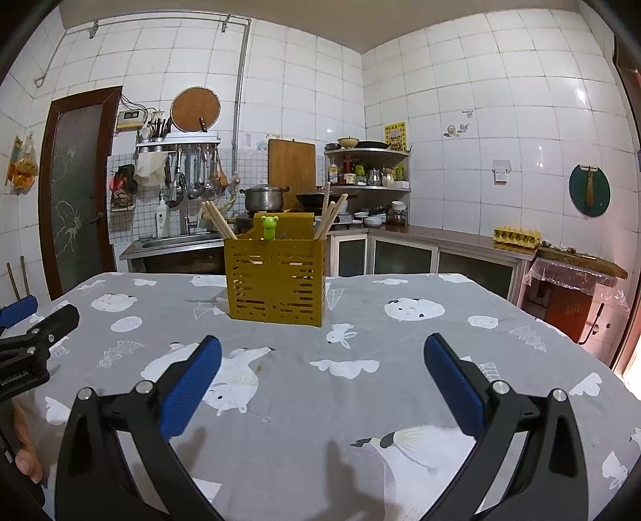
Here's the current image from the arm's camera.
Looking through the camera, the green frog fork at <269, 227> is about 34 centimetres away.
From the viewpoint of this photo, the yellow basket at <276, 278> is 36 centimetres away.
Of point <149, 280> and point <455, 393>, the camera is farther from point <149, 280>.
